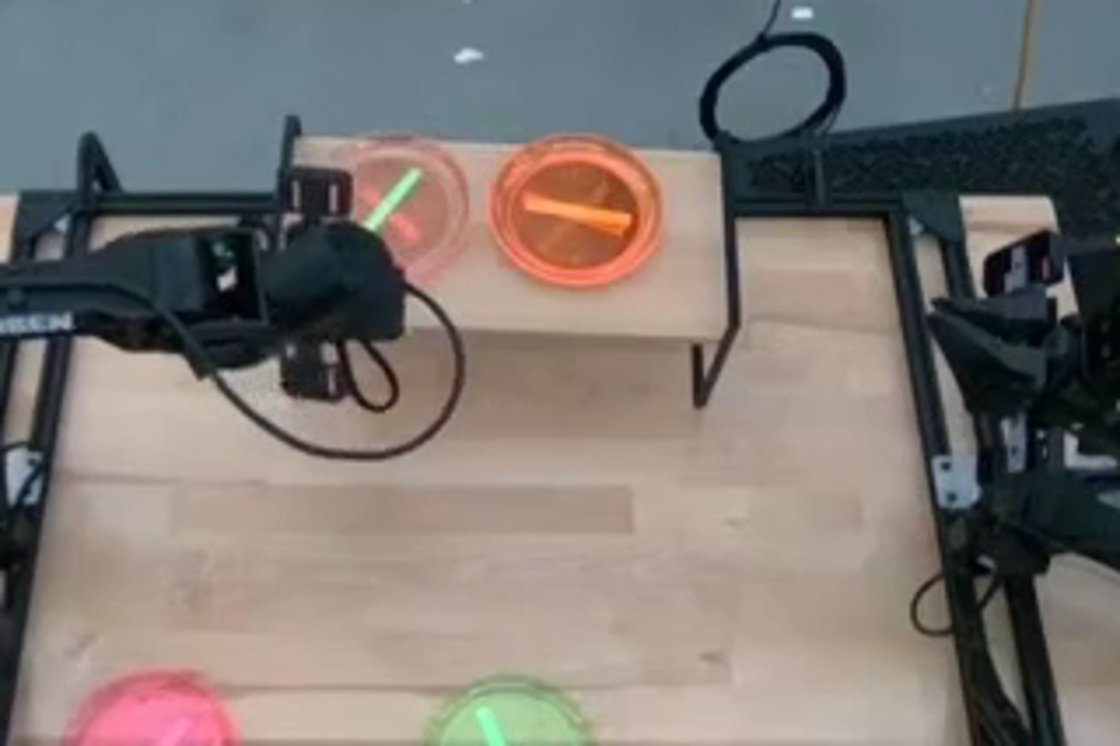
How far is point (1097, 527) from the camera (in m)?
0.908
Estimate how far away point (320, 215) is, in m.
0.825
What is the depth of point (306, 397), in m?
0.880
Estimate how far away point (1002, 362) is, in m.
0.698
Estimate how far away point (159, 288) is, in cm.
69.1
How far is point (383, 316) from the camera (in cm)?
81.6
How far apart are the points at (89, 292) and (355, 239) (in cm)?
17.0
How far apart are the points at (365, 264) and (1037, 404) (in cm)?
44.0
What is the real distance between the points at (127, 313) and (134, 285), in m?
0.020
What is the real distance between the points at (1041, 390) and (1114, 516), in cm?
30.3
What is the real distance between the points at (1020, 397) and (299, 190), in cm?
51.0
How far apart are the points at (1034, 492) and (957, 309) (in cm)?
12.2
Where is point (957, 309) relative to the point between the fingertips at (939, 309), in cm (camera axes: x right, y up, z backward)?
1.3, 0.0, -0.4
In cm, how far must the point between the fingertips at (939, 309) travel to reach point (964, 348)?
2.9
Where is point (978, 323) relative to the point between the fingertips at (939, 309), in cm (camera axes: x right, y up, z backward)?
3.3, -0.8, -1.9
